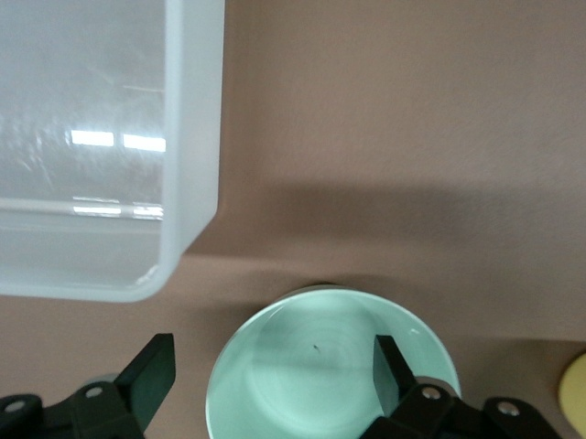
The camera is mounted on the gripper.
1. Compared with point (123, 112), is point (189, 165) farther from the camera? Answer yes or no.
No.
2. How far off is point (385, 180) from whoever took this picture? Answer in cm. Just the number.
19.4
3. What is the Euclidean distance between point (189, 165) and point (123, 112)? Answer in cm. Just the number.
10.3
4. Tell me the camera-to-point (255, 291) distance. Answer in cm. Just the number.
20.1
